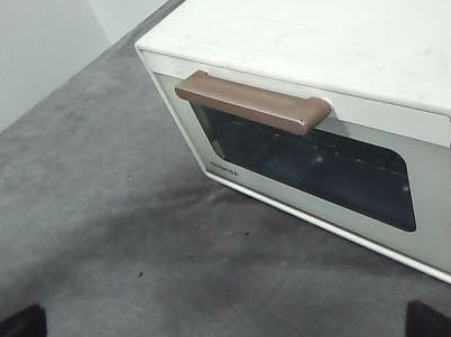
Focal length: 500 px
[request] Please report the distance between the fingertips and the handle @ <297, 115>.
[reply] Around 226 mm, I'd say.
